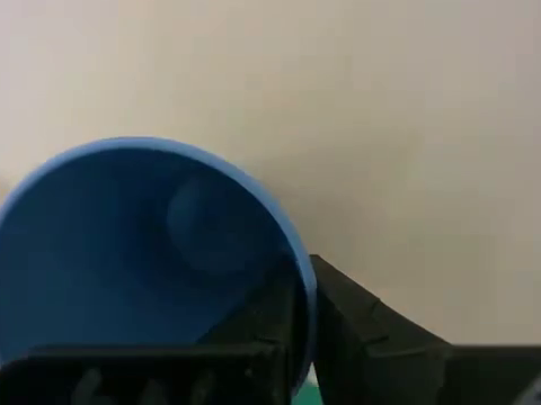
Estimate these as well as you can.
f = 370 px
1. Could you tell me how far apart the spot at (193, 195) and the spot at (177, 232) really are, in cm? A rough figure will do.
Around 2cm.
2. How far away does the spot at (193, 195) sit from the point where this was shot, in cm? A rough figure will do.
About 17cm.
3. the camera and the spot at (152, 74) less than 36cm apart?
Yes.
